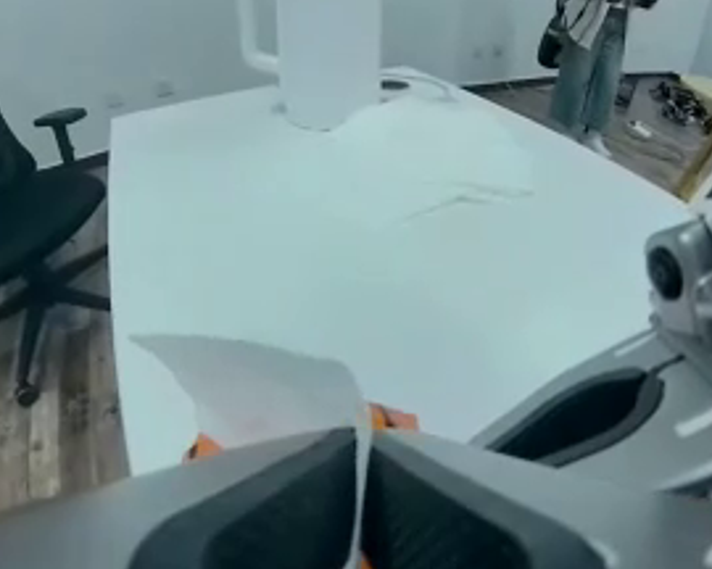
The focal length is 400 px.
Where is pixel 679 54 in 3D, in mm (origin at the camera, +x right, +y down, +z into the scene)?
(3716, -2530, 3331)

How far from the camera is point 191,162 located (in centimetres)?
43.0

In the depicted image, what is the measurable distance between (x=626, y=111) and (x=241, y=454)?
3.870 metres

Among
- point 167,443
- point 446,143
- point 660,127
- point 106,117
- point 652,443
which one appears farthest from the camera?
point 660,127

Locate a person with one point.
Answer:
[605,6]

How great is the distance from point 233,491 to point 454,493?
43mm

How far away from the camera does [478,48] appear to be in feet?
7.777

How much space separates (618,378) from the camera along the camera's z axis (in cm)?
11.4

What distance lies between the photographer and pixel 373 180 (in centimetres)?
39.4

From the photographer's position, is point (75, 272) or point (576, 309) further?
point (75, 272)

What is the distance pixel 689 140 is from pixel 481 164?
11.267ft

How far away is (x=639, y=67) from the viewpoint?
3170mm

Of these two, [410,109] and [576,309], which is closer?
[576,309]

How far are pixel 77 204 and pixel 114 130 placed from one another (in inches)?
19.84

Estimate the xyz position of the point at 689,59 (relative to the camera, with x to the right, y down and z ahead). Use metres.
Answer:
(4.037, -2.594, 3.472)

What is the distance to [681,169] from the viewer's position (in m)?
2.147

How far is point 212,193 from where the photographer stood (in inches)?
15.02

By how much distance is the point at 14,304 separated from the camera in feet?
3.264
